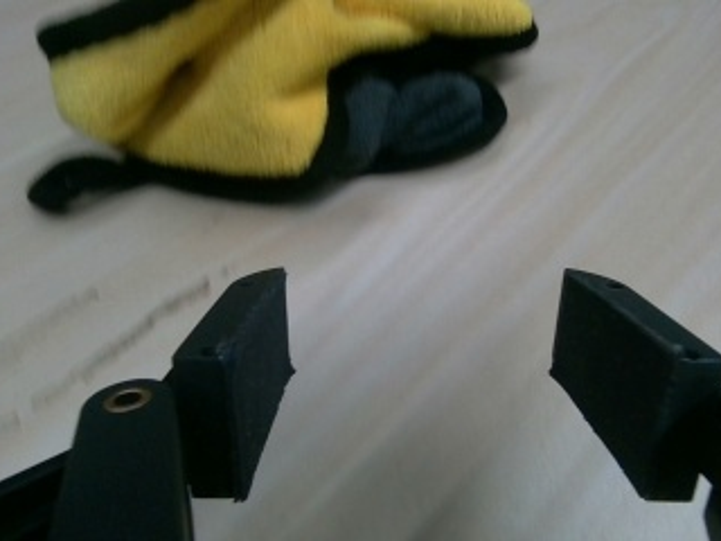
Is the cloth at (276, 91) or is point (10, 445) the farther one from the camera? My answer is the cloth at (276, 91).
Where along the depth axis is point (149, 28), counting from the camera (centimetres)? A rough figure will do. 15 centimetres from the camera.
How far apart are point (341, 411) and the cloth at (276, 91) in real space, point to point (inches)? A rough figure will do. That's roughly 4 inches.
